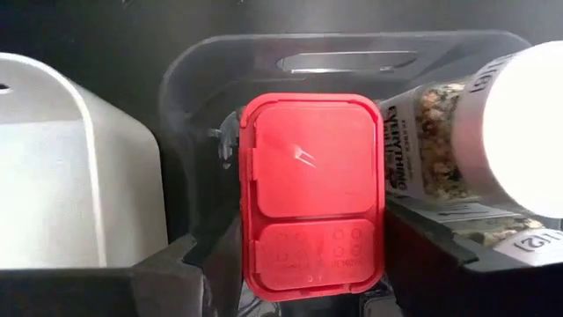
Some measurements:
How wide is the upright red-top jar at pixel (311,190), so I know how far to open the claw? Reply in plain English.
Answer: Something like 4.5 cm.
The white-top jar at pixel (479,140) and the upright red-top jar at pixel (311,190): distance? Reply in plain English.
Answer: I'd say 4.5 cm.
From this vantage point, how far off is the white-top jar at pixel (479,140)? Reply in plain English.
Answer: Close to 7.0 cm.
